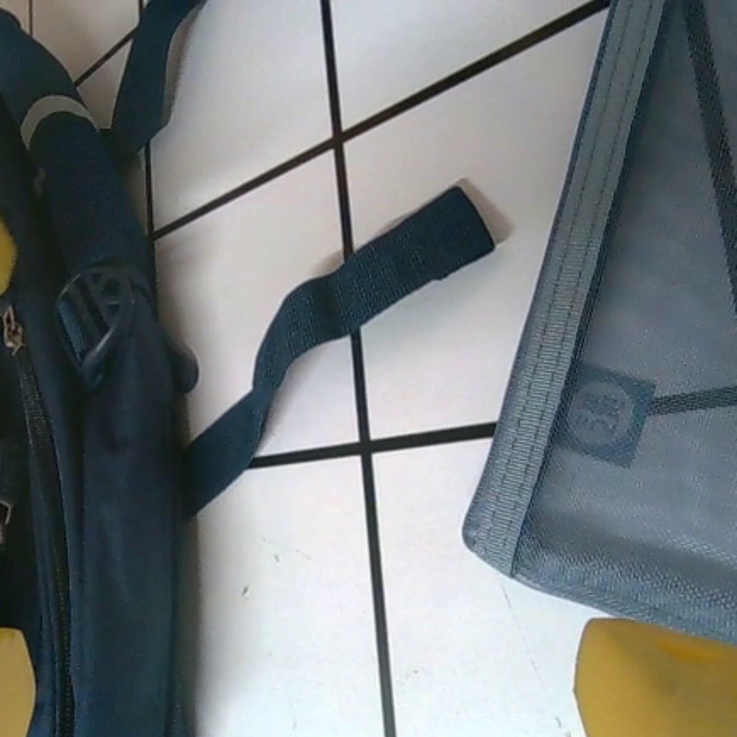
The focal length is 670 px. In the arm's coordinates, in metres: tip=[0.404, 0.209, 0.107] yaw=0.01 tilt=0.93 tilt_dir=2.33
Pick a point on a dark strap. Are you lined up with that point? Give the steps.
Dark strap: at (443, 238)
Going straight down, the gripper lands at: (548, 601)
Error right in the picture ≈ -0.020 m
Error up in the picture ≈ 0.095 m
Picture right, in the arm's axes = (cos(yaw), sin(yaw)) = (cos(0.01), sin(0.01)) = (1.000, 0.010)
Picture up, in the arm's axes = (-sin(yaw), cos(yaw)) = (-0.010, 1.000)
Move = error right × picture right + error up × picture up = -0.020 × (1.000, 0.010) + 0.095 × (-0.010, 1.000) = (-0.021, 0.095) m
Goal = tip + move = (0.404, 0.209) + (-0.021, 0.095) = (0.383, 0.304) m
Length of the move = √((-0.021)² + 0.095²) = 0.097 m
Lined up (within 0.02 m)? 0.097 ≥ 0.02, so no
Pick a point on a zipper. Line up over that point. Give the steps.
Zipper: at (39, 432)
Going straight down, the gripper lands at: (548, 601)
Error right in the picture ≈ -0.157 m
Error up in the picture ≈ 0.052 m
Picture right, in the arm's axes = (cos(yaw), sin(yaw)) = (cos(0.01), sin(0.01)) = (1.000, 0.010)
Picture up, in the arm's axes = (-sin(yaw), cos(yaw)) = (-0.010, 1.000)
Move = error right × picture right + error up × picture up = -0.157 × (1.000, 0.010) + 0.052 × (-0.010, 1.000) = (-0.158, 0.050) m
Goal = tip + move = (0.404, 0.209) + (-0.158, 0.050) = (0.246, 0.259) m
Length of the move = √((-0.158)² + 0.050²) = 0.166 m
Lined up already (within 0.02 m)? 0.166 ≥ 0.02, so no
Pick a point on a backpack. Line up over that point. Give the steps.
Backpack: at (27, 495)
Going straight down, the gripper lands at: (548, 601)
Error right in the picture ≈ -0.172 m
Error up in the picture ≈ 0.031 m
Picture right, in the arm's axes = (cos(yaw), sin(yaw)) = (cos(0.01), sin(0.01)) = (1.000, 0.010)
Picture up, in the arm's axes = (-sin(yaw), cos(yaw)) = (-0.010, 1.000)
Move = error right × picture right + error up × picture up = -0.172 × (1.000, 0.010) + 0.031 × (-0.010, 1.000) = (-0.172, 0.029) m
Goal = tip + move = (0.404, 0.209) + (-0.172, 0.029) = (0.232, 0.238) m
Length of the move = √((-0.172)² + 0.029²) = 0.174 m
Lined up already (within 0.02 m)? 0.174 ≥ 0.02, so no
